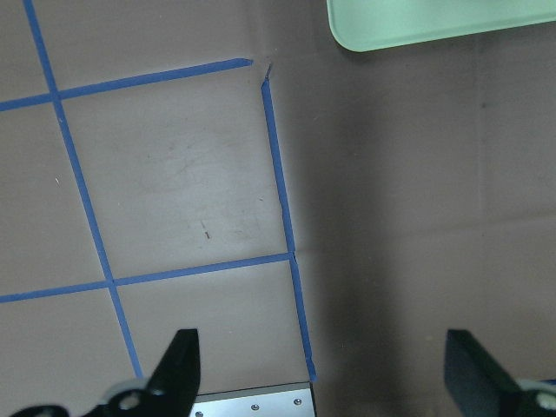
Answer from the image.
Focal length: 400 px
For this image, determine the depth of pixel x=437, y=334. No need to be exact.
about 0.54 m

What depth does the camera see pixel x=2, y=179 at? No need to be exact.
about 0.48 m

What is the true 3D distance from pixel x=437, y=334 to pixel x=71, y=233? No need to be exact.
about 0.49 m

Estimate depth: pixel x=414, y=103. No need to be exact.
about 0.46 m

